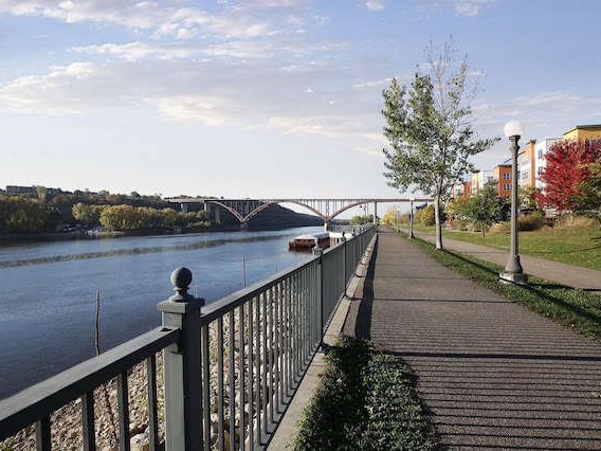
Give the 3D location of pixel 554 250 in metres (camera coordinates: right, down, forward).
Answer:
(12.48, 1.23, 20.48)

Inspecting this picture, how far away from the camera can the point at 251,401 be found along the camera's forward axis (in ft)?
9.72

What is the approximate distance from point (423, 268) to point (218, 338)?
12.8m

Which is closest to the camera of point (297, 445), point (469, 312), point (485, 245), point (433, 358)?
point (297, 445)

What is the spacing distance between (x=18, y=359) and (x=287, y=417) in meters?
11.4

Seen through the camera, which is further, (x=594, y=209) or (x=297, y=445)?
(x=594, y=209)

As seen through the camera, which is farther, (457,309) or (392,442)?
(457,309)

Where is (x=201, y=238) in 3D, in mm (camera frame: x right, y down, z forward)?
(-18049, 2436, 74637)

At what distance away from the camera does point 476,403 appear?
12.1 ft

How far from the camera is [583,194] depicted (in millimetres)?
22656

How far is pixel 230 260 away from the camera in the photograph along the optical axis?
3588 centimetres

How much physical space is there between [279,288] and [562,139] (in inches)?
2305

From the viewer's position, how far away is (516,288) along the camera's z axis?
31.6ft

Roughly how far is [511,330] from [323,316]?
2872mm

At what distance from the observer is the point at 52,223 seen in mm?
77523

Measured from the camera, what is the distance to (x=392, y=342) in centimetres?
553

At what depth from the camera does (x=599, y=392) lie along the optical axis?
392 centimetres

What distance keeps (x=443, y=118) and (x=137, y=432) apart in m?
21.0

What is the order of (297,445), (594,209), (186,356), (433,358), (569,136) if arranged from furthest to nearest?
(569,136), (594,209), (433,358), (297,445), (186,356)

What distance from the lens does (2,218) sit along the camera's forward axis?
230 feet

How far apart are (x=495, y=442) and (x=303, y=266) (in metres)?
2.27

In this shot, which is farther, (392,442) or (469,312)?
(469,312)

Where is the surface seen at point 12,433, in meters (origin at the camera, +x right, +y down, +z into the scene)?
(-0.75, 0.54, 1.06)
